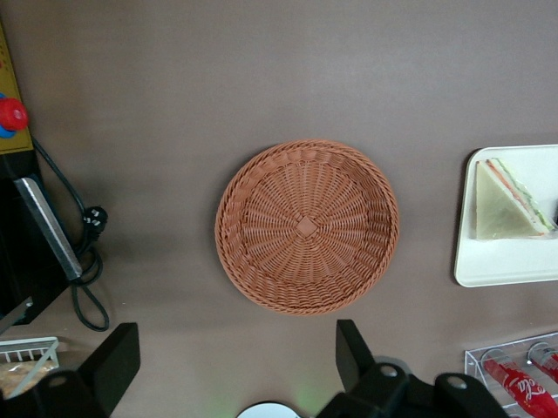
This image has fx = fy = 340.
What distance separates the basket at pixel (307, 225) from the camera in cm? The depth is 58.4 centimeters.
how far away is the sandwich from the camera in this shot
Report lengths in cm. About 56.7 centimeters from the camera.
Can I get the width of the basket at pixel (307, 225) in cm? Just about 29.3 centimeters.
